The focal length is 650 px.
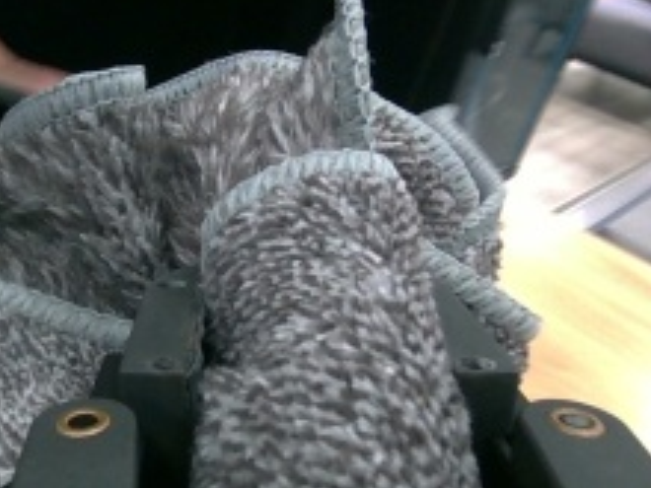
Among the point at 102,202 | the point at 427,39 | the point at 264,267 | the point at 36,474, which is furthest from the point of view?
the point at 427,39

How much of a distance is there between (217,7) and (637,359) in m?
1.134

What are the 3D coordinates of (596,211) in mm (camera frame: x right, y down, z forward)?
(676, -79, 1743)

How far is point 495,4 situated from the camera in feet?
4.554

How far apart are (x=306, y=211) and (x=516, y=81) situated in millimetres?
1845

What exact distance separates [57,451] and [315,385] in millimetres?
27

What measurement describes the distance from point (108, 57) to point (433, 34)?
661mm

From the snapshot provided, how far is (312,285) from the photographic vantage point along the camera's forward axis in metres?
0.075

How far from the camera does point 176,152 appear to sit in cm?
10.3

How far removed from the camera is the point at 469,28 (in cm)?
139.3

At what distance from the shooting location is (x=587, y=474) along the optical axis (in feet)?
0.214

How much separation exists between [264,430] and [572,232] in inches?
20.11

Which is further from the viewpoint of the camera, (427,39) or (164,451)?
(427,39)

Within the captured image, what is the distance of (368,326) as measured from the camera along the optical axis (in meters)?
0.071

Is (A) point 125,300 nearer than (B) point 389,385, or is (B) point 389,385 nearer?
(B) point 389,385

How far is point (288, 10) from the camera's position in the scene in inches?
56.31

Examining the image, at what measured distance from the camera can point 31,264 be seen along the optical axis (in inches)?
4.00

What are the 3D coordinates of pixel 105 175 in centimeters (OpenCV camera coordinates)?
(-3.6, -1.1, 10.1)

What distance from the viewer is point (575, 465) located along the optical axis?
0.066 metres

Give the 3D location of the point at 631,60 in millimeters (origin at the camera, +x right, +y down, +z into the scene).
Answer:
(1215, -734, 2819)

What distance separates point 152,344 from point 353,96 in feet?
0.157

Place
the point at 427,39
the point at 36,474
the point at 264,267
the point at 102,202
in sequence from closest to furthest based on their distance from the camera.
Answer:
the point at 36,474
the point at 264,267
the point at 102,202
the point at 427,39
